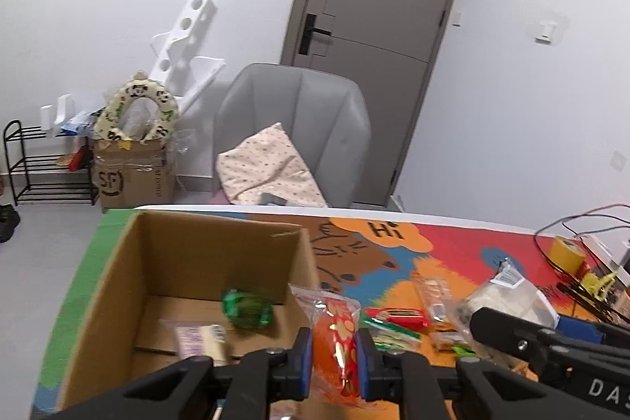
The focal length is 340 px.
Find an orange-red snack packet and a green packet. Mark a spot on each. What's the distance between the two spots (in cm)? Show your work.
Orange-red snack packet: at (336, 342), depth ≈ 13.9 cm
Green packet: at (247, 310), depth ≈ 28.6 cm
Gap in the image plane ≈ 7.7 cm
Depth gap = 28.6 − 13.9 = 14.7 cm
Straight-line distance = √(gap in the image plane² + depth gap²) = √(7.7² + 14.7²) = 16.6 cm
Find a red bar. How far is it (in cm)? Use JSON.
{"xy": [396, 315], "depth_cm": 35.2}
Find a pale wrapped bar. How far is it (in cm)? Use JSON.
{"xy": [201, 340], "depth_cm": 24.5}
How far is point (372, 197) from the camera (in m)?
2.216
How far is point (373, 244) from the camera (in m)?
0.493
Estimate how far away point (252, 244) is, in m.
0.296
